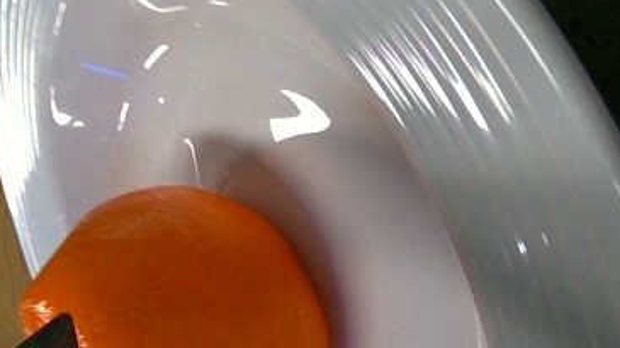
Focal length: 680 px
[request] Where's the plate seen at 236,0 relative to the claw, left or right?
[reply] left
[request] The plate seen at 236,0 — how far ahead of the fingertips along the approach axis? Round it.
[reply] 0.06 meters
